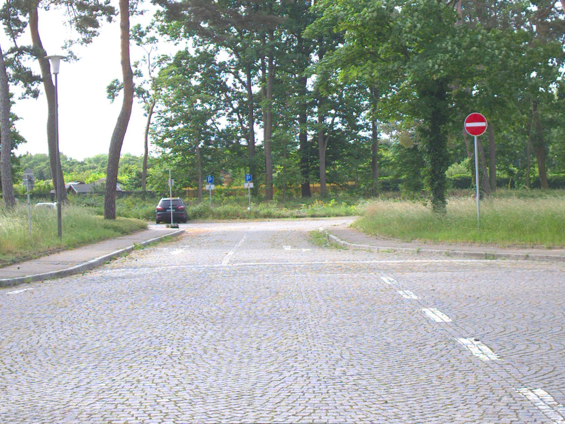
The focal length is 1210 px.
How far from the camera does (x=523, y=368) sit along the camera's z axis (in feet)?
33.1

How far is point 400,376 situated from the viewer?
976 cm

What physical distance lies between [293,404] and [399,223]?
31.8 m

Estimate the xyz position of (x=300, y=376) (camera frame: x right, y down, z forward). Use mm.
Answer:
(146, 1329, 9873)

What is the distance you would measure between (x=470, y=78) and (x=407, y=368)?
29039mm

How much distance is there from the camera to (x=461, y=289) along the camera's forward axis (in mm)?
17896

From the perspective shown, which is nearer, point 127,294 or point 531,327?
point 531,327

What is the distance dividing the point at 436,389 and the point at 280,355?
2.20 metres

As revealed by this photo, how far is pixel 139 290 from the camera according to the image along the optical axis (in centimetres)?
1874

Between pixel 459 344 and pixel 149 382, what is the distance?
3418mm

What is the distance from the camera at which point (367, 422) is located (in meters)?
7.89

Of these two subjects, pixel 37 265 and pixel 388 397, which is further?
pixel 37 265

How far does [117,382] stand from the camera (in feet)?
31.6

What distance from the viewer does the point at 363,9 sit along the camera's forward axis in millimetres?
32608

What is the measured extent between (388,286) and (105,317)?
5736 mm

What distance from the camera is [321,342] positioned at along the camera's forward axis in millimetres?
11936

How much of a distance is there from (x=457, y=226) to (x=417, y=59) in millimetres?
5151

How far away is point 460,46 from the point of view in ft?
107

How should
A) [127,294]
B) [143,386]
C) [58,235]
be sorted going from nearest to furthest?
[143,386] → [127,294] → [58,235]

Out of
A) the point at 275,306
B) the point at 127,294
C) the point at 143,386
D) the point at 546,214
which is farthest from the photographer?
the point at 546,214

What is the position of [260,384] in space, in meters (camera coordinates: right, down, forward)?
(-0.17, 1.33, 9.39)

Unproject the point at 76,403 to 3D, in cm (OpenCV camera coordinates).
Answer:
(-151, 139, 883)

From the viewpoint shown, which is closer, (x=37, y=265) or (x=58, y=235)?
(x=37, y=265)
